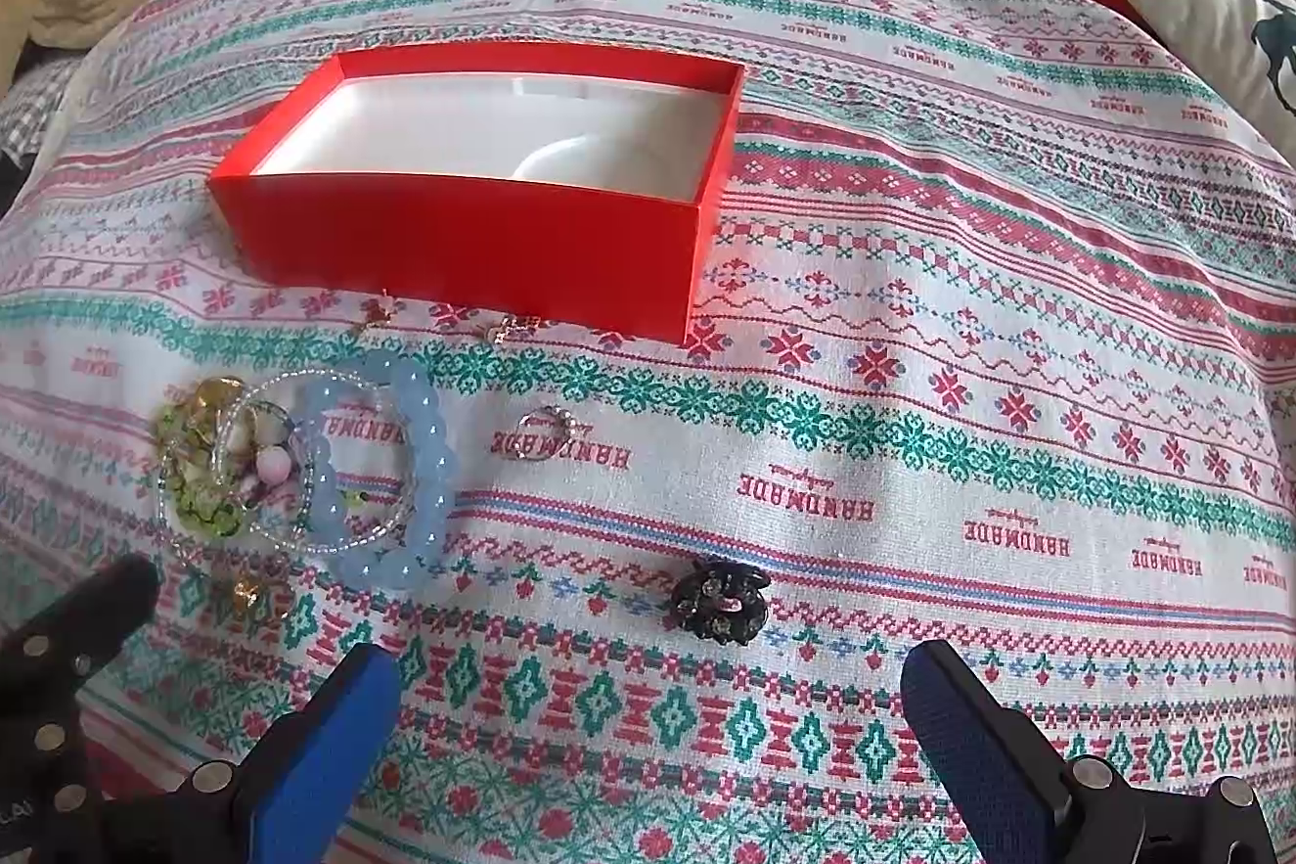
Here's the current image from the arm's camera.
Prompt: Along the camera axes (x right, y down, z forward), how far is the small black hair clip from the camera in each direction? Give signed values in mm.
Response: 16, 31, 146

